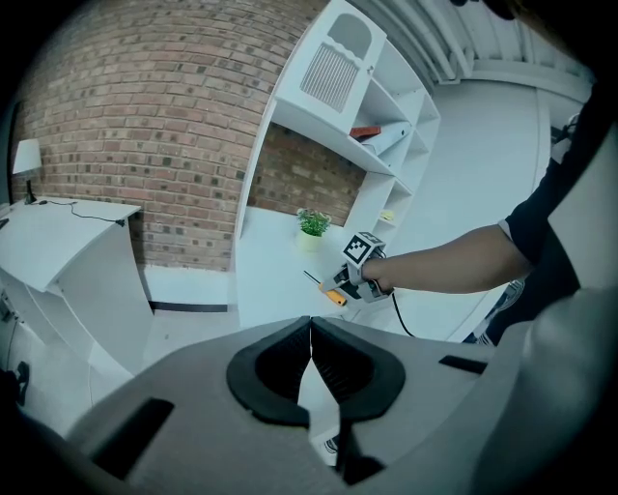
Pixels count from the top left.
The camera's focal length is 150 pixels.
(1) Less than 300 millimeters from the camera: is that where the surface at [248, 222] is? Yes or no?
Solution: no
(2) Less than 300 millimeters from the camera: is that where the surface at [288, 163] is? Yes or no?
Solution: no
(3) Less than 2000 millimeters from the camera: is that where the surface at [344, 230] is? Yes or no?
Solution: yes
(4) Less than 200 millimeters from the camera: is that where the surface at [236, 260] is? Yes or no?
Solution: no
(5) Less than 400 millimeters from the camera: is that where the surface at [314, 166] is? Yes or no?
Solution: no
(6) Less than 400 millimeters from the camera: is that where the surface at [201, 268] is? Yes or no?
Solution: no
